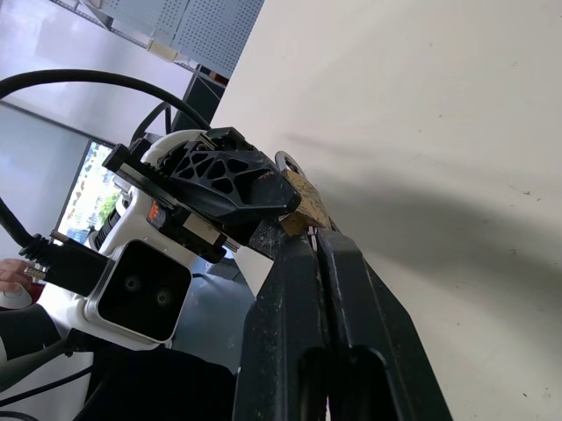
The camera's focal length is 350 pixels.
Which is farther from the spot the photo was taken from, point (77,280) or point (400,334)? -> point (77,280)
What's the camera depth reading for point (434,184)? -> 19.3 cm
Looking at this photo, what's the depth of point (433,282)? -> 17.4 cm
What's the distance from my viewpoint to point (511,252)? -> 14.8 cm
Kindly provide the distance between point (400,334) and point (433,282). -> 12.6 cm
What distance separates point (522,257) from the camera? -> 14.3 cm
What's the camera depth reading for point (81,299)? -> 16.3 cm
